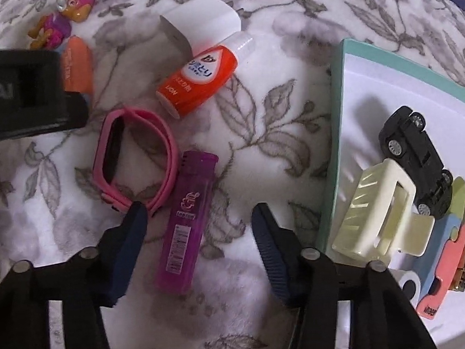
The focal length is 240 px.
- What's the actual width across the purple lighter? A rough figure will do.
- 2 centimetres
